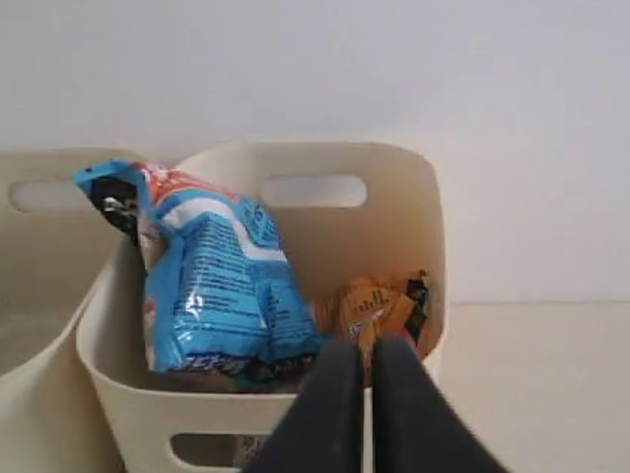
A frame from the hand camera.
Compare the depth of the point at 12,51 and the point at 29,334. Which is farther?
point at 29,334
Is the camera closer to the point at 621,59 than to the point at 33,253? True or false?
True
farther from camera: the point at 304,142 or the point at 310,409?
point at 304,142
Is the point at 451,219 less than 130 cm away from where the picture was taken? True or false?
True
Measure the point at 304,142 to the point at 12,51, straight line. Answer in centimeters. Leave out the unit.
20
